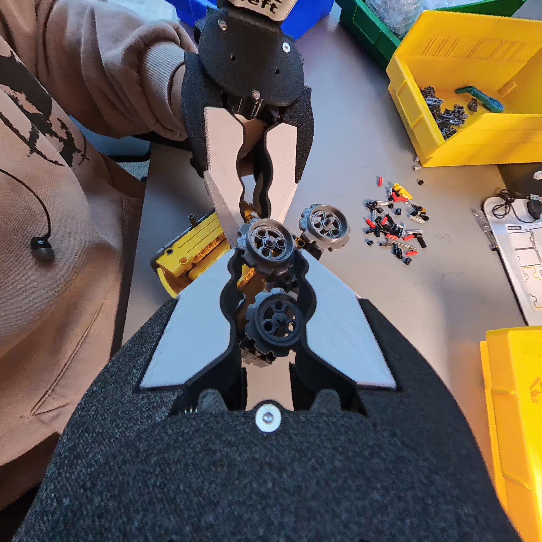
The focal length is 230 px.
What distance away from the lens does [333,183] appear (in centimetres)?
34.5

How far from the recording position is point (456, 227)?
1.142 feet

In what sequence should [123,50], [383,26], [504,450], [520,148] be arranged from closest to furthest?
[123,50] < [504,450] < [520,148] < [383,26]

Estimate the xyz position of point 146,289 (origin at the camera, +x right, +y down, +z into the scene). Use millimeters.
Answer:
(-141, 21, 258)

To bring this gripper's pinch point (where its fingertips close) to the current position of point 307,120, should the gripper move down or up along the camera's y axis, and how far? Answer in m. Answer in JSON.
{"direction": "up", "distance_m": 0.097}

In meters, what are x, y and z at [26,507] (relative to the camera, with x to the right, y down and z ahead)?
(-0.251, 0.243, 0.234)

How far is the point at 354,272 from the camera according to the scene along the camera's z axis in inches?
11.87

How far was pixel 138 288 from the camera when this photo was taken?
0.26 meters

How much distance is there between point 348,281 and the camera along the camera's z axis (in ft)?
0.97

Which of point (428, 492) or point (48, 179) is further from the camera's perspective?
point (48, 179)

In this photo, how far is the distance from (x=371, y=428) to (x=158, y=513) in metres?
0.04

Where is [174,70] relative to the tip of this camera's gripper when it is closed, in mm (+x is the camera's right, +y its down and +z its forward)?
(-83, -158, 43)

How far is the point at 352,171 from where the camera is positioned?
357 millimetres

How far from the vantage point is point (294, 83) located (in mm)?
160

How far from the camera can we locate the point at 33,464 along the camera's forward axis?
23.1 centimetres

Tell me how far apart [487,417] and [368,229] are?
0.861 feet

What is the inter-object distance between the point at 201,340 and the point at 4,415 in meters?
0.24

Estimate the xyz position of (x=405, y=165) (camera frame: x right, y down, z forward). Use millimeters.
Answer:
(222, -174, 376)

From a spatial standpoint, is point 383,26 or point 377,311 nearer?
point 377,311

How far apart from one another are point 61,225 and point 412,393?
0.27 metres

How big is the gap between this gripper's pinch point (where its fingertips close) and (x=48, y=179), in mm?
211

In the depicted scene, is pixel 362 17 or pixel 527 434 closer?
pixel 527 434

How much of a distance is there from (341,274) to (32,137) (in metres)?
0.33

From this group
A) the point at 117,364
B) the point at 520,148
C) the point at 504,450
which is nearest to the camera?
the point at 117,364

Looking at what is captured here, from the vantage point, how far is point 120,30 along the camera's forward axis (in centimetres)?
20.4

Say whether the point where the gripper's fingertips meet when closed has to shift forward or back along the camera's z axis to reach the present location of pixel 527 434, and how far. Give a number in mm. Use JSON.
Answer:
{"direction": "forward", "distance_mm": 59}

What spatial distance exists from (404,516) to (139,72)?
1.026ft
